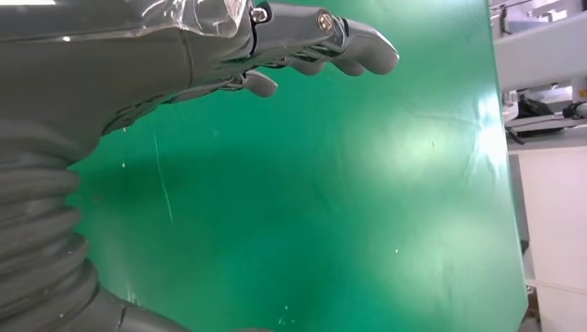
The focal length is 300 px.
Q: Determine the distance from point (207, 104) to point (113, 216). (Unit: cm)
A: 9.0
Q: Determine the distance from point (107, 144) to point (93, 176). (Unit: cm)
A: 1.9
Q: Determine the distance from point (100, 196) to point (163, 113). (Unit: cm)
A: 5.9
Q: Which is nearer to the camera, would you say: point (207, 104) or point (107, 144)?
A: point (107, 144)
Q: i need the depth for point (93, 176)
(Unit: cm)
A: 15.6
